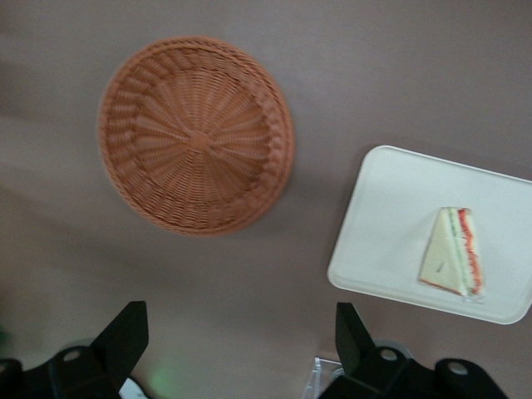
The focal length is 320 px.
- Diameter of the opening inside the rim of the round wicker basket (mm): 273 mm
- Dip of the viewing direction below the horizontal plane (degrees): 74 degrees
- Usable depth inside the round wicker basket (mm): 44 mm
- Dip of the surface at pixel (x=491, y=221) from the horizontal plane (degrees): 0 degrees
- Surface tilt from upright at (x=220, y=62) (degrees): 24 degrees
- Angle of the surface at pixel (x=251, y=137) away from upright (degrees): 89 degrees
